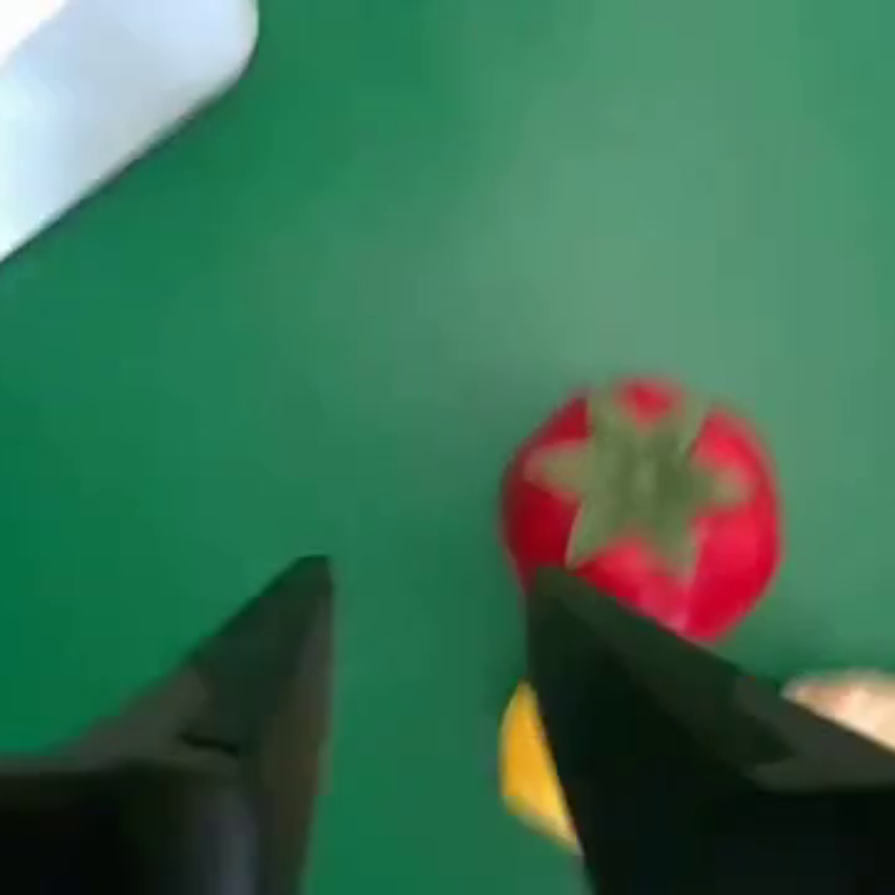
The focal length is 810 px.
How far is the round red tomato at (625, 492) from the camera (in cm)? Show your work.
Actual span ≈ 6.3 cm
Edges: (515, 456), (779, 544)
Span in pixels = √((779 − 515)² + (544 − 456)²) = 278 px
Depth = focal length × actual span / span in pixels = 810 × 6.3 / 278 = 18.4 cm
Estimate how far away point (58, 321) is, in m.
0.286
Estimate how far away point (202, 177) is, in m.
0.276
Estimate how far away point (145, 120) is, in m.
0.262
